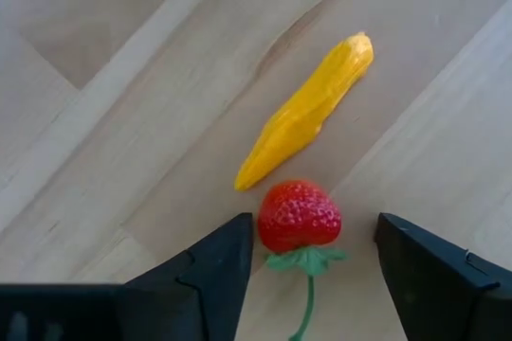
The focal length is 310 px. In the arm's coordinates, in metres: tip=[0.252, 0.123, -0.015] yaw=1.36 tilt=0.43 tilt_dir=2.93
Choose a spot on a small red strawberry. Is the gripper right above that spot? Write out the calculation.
Small red strawberry: at (298, 217)
Spot straight below the gripper: (308, 227)
Offset right in the image ≈ -0.005 m
Offset up in the image ≈ 0.005 m
Image right, in the arm's axes = (cos(yaw), sin(yaw)) = (cos(1.36), sin(1.36)) = (0.209, 0.978)
Image up, in the arm's axes = (-sin(yaw), cos(yaw)) = (-0.978, 0.209)
Move = offset right × image right + offset up × image up = -0.005 × (0.209, 0.978) + 0.005 × (-0.978, 0.209) = (-0.006, -0.004) m
New position = tip + move = (0.252, 0.123) + (-0.006, -0.004) = (0.246, 0.119) m
Length of the move = √((-0.006)² + (-0.004)²) = 0.007 m
Lined up (within 0.02 m)? 0.007 < 0.02, so yes
